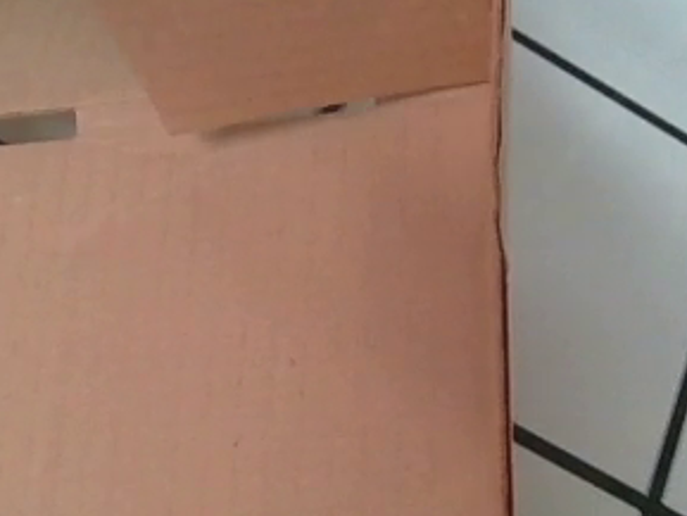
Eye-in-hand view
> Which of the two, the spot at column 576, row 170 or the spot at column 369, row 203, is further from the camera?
the spot at column 576, row 170
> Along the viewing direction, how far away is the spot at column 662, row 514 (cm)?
18.5 centimeters
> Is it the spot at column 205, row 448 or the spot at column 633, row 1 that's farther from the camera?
the spot at column 633, row 1
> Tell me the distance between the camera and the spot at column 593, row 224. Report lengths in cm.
21.8 centimeters
